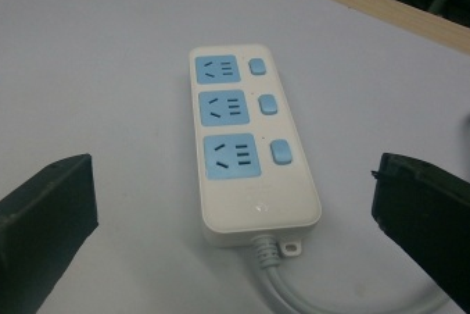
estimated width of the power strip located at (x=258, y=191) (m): 0.070
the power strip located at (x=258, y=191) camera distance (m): 0.181
